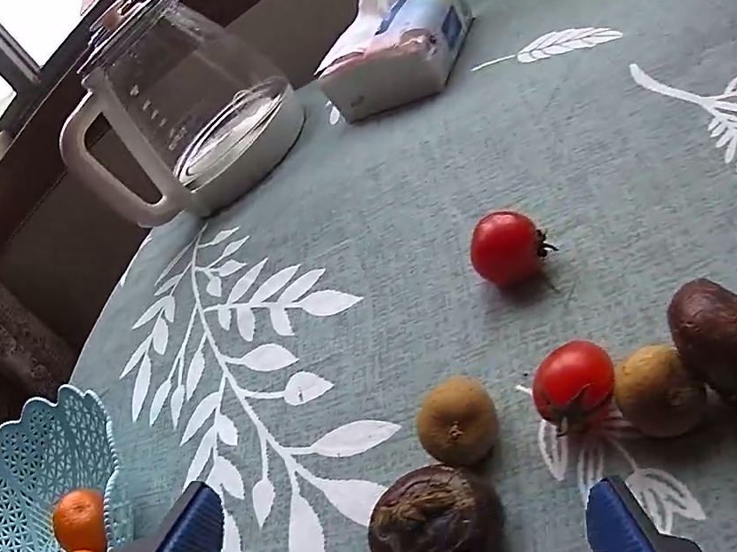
<question>For the red cherry tomato @ 574,380 to end up at the dark brown wrinkled fruit @ 436,528, does it shift right or left? Answer in JSON.</question>
<answer>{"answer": "left"}</answer>
<question>Camera-relative depth: does the dark brown wrinkled fruit @ 436,528 move closer or farther to get to the large round orange @ 81,508? Answer in JSON.</question>
<answer>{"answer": "farther"}</answer>
<question>The small tan fruit @ 455,424: which way does the large round orange @ 81,508 have to move to get there, right or left? Answer in JSON.</question>
<answer>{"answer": "right"}</answer>
<question>camera-relative depth of the large round orange @ 81,508 versus the red cherry tomato @ 574,380: farther or closer? Answer in JSON.</question>
<answer>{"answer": "farther"}</answer>
